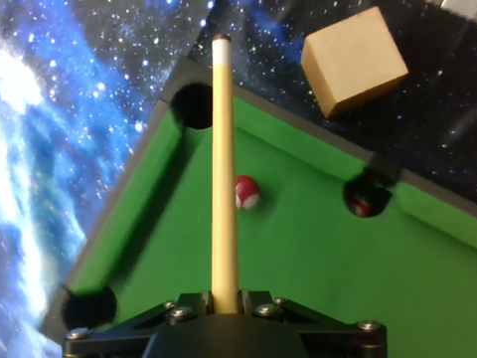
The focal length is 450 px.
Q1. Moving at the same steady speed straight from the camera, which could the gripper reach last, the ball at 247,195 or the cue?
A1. The ball

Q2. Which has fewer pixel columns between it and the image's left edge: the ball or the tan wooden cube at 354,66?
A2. The ball

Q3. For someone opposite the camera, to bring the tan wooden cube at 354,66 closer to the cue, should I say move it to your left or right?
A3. Right

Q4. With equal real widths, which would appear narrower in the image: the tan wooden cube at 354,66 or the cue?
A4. The tan wooden cube

